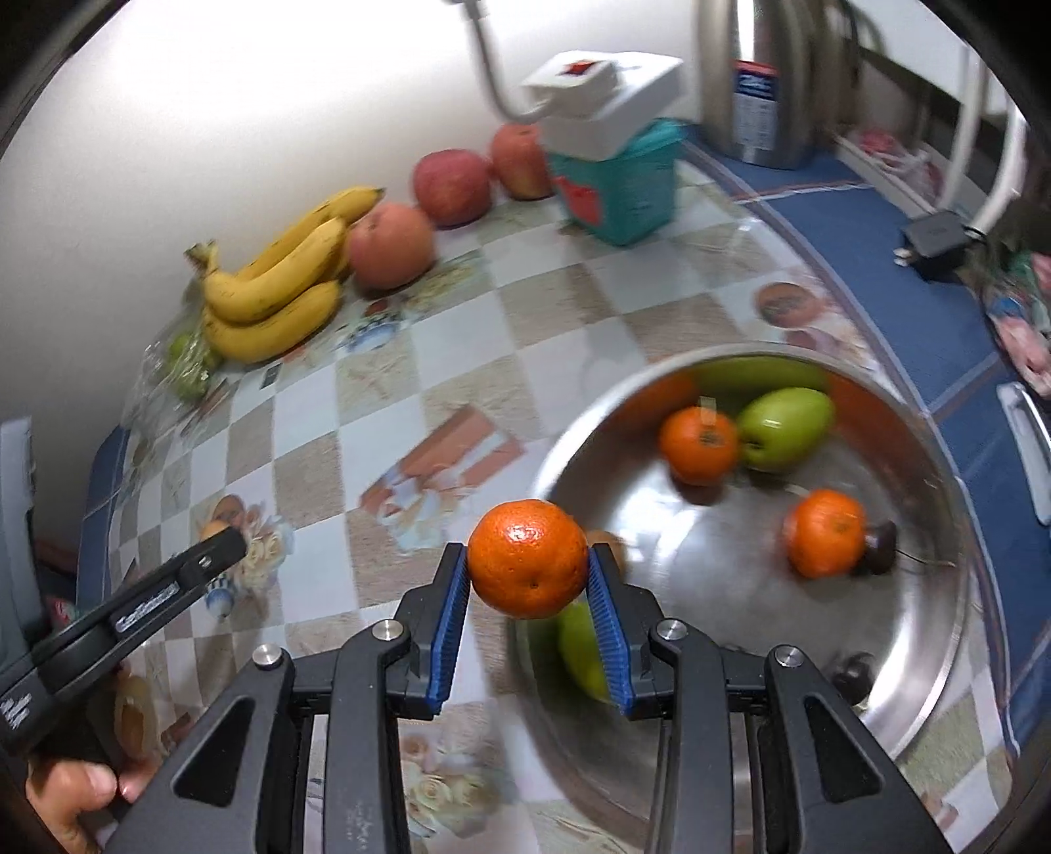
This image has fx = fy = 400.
Input: Tell me how wide the orange mandarin is.
a. 3.5 cm
b. 6.0 cm
c. 2.0 cm
d. 1.1 cm
Output: a. 3.5 cm
Input: which one closer to camera, the teal box or the green apple?
a. the green apple
b. the teal box
Output: a. the green apple
